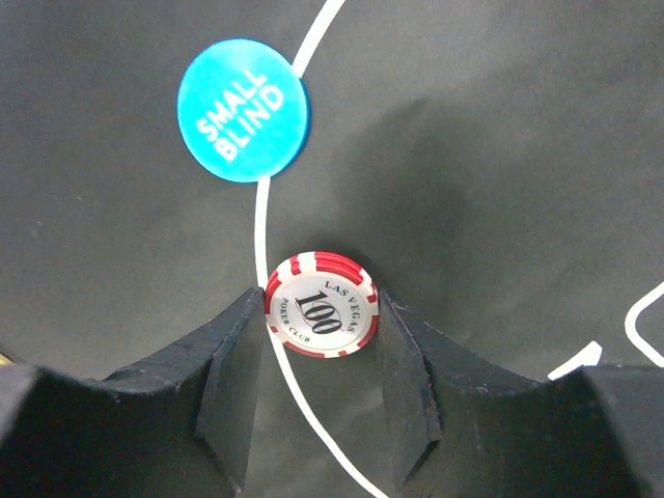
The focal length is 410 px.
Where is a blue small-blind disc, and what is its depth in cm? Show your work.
Location: (243, 103)
Edge pixels: (200, 53), (283, 168)
Span in pixels = sqrt((283 - 200)^2 + (168 - 53)^2) = 142 px
Physical span ≈ 5.1 cm
Depth = focal length * physical span / span in pixels = 410 * 5.1 / 142 = 14.7 cm
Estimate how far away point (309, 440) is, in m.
0.19
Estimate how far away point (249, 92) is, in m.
0.15
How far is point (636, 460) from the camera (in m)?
0.03
